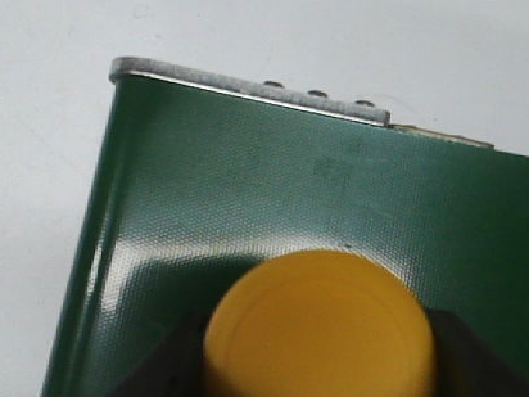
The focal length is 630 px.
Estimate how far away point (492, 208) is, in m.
0.18
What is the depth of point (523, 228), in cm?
18.4
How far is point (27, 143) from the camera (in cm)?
23.7
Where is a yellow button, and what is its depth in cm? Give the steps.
Position in the image: (320, 373)
Opposite edges: (206, 376), (434, 376)
Apparent size = 434 - 206 = 228 px
True size ≈ 3.9 cm
Depth = focal length · true size / apparent size = 630 · 3.9 / 228 = 10.8 cm
